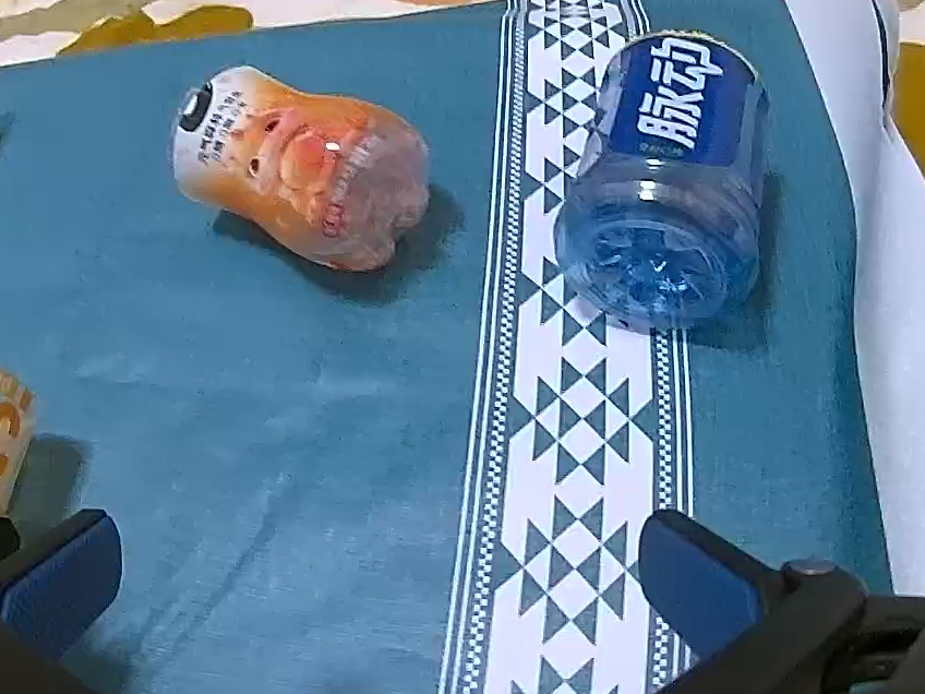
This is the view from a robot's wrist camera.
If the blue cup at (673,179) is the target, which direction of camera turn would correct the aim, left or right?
Right.
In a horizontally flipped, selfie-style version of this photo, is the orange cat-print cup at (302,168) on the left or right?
Right.
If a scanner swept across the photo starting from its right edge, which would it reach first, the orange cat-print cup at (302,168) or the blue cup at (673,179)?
The blue cup.
